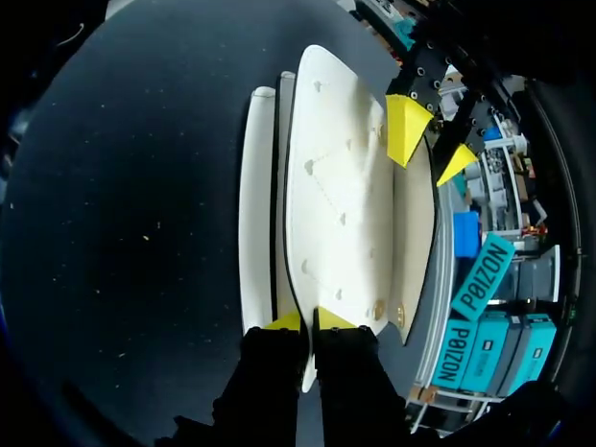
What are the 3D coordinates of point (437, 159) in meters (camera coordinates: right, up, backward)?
(0.102, 0.049, -0.120)

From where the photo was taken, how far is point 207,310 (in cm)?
10.6

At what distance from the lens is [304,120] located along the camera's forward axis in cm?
10.0

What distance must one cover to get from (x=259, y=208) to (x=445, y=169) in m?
0.13

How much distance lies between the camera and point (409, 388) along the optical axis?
0.34 metres

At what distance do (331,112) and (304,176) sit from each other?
0.05 m

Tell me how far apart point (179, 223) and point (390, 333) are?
293 mm

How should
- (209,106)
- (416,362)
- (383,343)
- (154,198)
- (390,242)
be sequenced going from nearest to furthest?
(154,198), (209,106), (390,242), (383,343), (416,362)

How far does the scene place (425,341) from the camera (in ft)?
1.24

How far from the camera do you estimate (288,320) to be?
91 millimetres

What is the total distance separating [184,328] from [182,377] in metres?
0.04

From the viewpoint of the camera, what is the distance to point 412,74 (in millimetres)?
77

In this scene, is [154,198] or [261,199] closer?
[154,198]

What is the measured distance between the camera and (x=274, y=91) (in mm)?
142

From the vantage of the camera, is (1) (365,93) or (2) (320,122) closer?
(2) (320,122)

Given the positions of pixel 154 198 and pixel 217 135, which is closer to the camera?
pixel 154 198

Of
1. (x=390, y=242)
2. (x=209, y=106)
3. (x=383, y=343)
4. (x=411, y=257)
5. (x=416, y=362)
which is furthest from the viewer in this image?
(x=416, y=362)

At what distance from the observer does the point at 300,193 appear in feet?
0.33

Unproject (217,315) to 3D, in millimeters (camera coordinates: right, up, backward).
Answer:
(-51, -56, -109)

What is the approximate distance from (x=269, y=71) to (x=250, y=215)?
0.13m

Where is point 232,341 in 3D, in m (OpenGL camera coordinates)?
(-0.044, -0.076, -0.113)

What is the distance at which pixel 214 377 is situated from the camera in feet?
0.32

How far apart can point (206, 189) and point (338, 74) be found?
0.396ft
